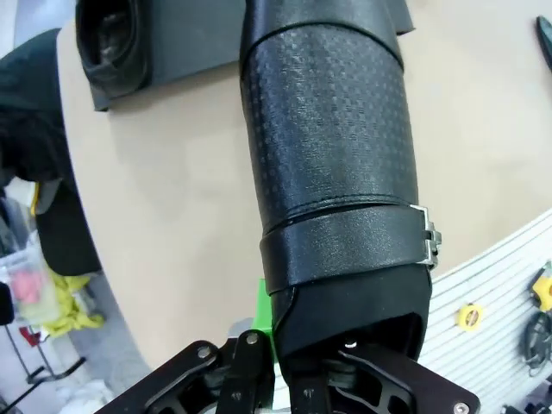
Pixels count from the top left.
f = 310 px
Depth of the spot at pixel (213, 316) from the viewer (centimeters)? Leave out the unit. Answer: 40.1
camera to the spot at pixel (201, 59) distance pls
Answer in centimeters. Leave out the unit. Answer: 32.7
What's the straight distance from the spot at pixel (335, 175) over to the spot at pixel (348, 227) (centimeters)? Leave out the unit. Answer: 1.7
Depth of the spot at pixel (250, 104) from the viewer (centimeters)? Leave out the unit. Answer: 11.1
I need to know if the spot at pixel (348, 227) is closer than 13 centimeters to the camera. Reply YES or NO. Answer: YES
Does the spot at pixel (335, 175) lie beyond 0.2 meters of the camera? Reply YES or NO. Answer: NO
